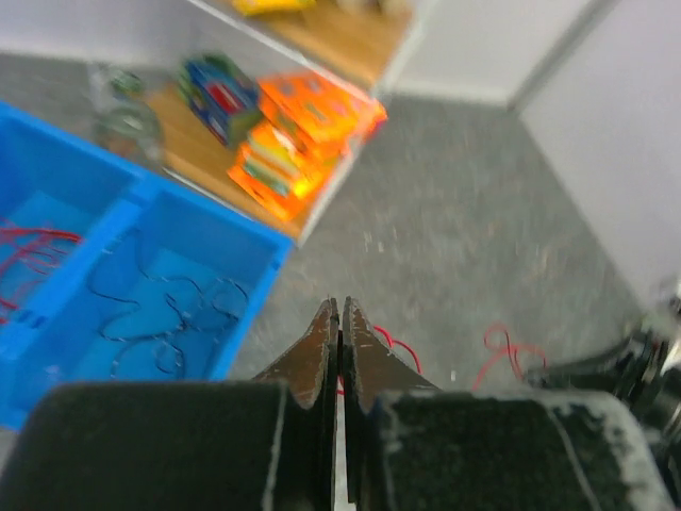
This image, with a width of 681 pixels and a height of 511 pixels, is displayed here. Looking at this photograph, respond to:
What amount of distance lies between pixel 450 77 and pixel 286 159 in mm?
544

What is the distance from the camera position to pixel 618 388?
37.4cm

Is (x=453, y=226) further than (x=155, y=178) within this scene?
Yes

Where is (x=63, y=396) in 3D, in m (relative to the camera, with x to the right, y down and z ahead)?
(-0.023, 0.011, 0.034)

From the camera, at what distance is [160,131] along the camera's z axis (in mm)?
441

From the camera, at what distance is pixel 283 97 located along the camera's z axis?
18.69 inches

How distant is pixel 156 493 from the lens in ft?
0.10

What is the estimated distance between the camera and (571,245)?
0.78 m

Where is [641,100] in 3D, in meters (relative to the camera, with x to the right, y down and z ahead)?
(0.550, -0.292, 0.772)

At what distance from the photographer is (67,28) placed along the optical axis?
22.82 inches

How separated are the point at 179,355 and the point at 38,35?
1.648ft

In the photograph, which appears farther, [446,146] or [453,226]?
[446,146]

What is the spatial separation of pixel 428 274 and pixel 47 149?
0.48 metres

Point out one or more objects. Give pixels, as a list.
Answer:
- red table cable [412, 352]

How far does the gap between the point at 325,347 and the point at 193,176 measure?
50.4cm

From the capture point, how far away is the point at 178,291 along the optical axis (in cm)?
46.9

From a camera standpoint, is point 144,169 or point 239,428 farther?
point 144,169

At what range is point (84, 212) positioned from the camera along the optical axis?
477 mm
